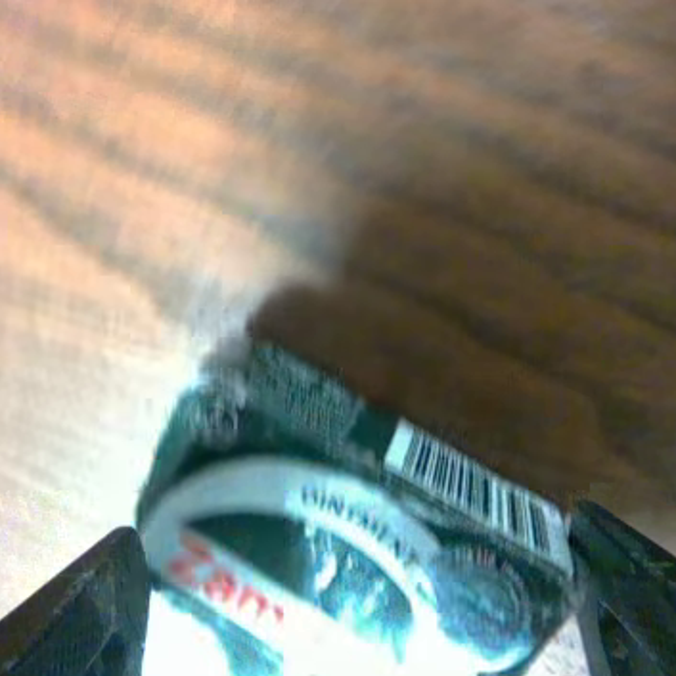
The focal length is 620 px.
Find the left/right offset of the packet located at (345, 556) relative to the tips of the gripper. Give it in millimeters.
Right 1 mm.
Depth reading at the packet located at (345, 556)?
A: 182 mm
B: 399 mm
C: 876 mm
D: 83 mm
D
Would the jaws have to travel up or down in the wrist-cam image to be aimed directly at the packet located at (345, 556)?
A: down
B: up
B
